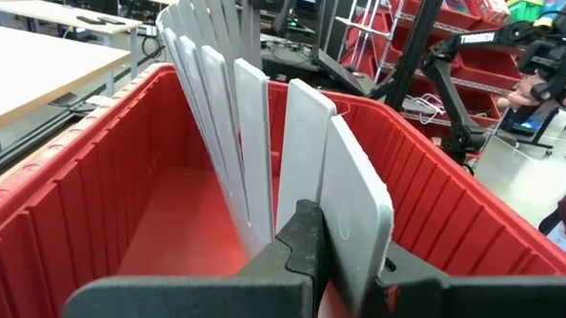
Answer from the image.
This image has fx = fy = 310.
The distance from the camera to the surface at (365, 72) is 246.4 centimeters.
Comparing the surface at (127, 196) with the surface at (116, 28), the object at greater depth is the surface at (116, 28).
The surface at (342, 71) is at a depth of 132.3 centimeters.
The distance between the lens and the surface at (103, 271) is 33.1 centimeters.
Measured from the camera, the surface at (292, 226) is 8.2 centimeters away.
